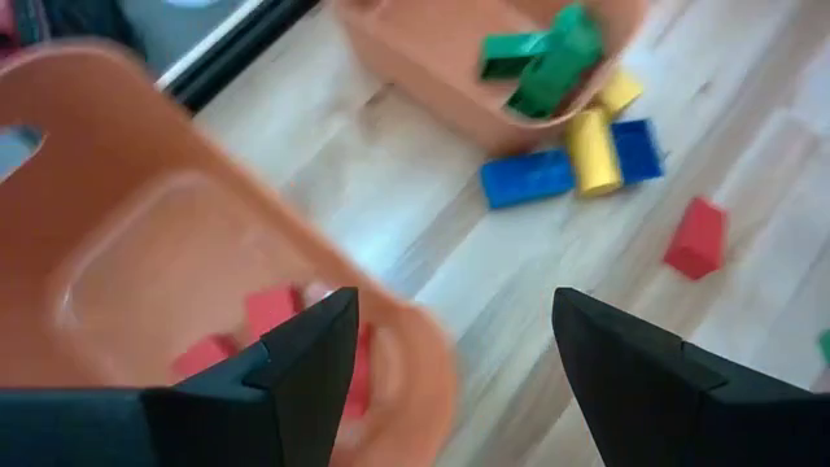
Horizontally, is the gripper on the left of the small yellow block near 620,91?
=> yes
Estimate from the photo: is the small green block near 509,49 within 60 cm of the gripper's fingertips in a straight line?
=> yes
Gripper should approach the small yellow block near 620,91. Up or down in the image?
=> up
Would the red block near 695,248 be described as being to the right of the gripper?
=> yes
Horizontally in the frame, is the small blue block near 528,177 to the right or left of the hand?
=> right
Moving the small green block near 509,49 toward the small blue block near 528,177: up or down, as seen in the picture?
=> down
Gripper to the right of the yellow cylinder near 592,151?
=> no
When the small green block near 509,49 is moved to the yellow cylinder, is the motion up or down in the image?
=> down
